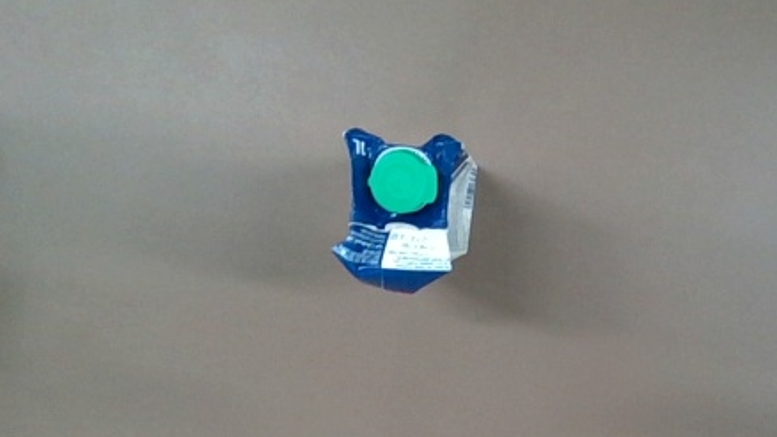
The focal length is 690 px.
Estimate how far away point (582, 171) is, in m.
0.532
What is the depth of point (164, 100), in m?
0.531
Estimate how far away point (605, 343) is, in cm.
55.3
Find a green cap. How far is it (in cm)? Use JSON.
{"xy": [405, 176], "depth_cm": 33.9}
